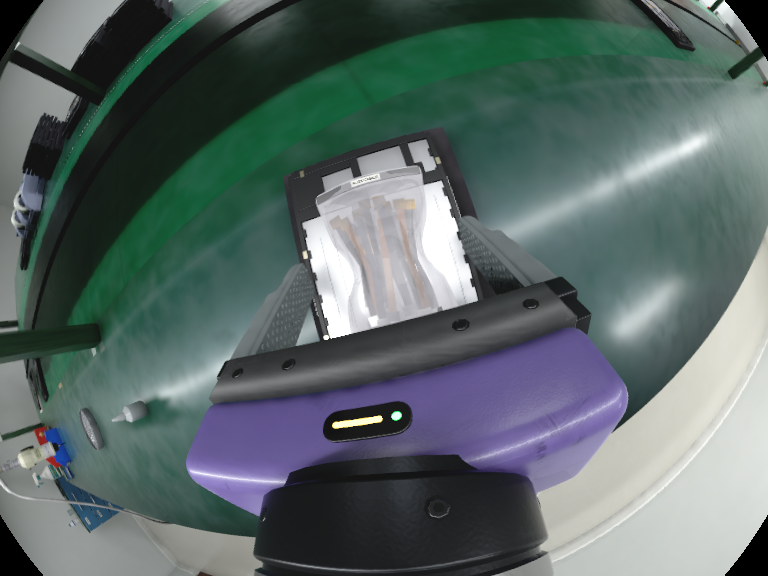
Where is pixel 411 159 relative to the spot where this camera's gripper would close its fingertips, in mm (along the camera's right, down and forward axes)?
(23, -81, 15)

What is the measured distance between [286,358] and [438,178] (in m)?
0.177

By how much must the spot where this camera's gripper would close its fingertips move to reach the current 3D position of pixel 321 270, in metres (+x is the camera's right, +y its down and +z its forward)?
(-0.049, 0.009, 0.026)

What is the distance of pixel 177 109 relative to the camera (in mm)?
263

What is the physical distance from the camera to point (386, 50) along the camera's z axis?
0.738ft

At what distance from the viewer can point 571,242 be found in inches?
8.07

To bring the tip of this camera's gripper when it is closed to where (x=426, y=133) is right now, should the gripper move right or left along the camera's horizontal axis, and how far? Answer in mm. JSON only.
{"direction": "right", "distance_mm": 36}

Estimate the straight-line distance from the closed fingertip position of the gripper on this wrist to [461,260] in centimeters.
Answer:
6.1

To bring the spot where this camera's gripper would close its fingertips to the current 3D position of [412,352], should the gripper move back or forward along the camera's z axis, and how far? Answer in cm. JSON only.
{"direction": "back", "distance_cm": 11.9}

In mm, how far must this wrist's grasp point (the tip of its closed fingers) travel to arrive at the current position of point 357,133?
135

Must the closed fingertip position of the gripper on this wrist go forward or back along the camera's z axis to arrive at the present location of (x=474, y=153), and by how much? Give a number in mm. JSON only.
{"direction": "forward", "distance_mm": 31}

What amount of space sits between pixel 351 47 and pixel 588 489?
190.8 centimetres

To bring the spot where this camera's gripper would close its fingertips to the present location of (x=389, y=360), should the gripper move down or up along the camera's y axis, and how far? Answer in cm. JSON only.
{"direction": "down", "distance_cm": 4.1}

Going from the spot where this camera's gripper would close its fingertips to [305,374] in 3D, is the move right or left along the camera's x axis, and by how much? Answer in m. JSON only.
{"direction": "left", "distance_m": 0.021}

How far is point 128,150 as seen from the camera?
11.02 inches

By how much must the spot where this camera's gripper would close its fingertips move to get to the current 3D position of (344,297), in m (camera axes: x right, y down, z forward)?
(-0.030, 0.030, 0.024)

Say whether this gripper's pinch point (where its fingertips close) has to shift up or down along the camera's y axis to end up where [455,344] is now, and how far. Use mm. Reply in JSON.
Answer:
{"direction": "down", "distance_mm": 36}

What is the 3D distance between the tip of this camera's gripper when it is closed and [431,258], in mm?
40

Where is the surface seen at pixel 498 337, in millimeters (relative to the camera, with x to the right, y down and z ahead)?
(28, 12, 60)

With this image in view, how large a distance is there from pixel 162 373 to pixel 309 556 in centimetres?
38.1
